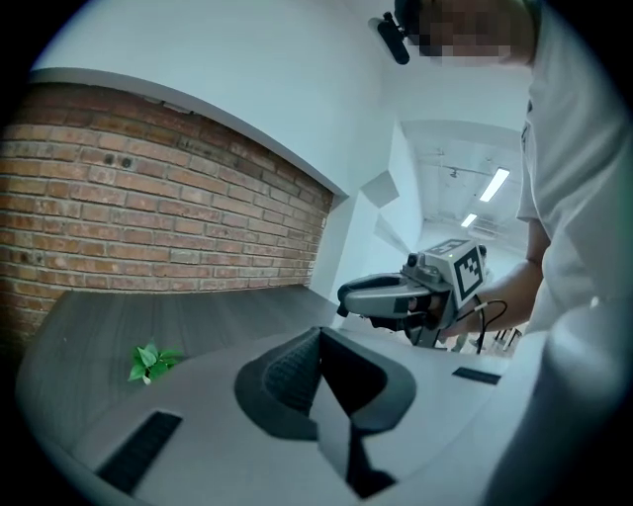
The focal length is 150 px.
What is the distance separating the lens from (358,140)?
852 millimetres

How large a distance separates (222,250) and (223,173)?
31.8 cm

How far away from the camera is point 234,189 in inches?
21.60

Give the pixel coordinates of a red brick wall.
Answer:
(148, 198)

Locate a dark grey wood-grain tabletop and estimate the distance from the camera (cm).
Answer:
[198, 316], 39.9 cm

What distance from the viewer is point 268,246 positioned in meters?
0.750

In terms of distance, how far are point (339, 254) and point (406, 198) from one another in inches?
76.83

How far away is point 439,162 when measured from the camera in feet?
6.514

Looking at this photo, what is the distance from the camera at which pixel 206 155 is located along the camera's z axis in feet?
1.390

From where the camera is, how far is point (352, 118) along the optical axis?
0.746 metres

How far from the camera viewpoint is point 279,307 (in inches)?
25.20

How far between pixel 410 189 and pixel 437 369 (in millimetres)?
2920

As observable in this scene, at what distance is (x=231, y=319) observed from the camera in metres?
0.458

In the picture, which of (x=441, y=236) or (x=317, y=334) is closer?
(x=317, y=334)

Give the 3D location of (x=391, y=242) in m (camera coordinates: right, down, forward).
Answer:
(1.322, -0.190, 2.503)

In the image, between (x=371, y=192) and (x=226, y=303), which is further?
(x=371, y=192)

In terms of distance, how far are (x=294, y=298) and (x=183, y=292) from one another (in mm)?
520

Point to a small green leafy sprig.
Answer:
(150, 361)

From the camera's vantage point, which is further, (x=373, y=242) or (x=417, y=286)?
(x=373, y=242)

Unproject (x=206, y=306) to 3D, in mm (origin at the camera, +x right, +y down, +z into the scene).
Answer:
(-412, 200, 464)
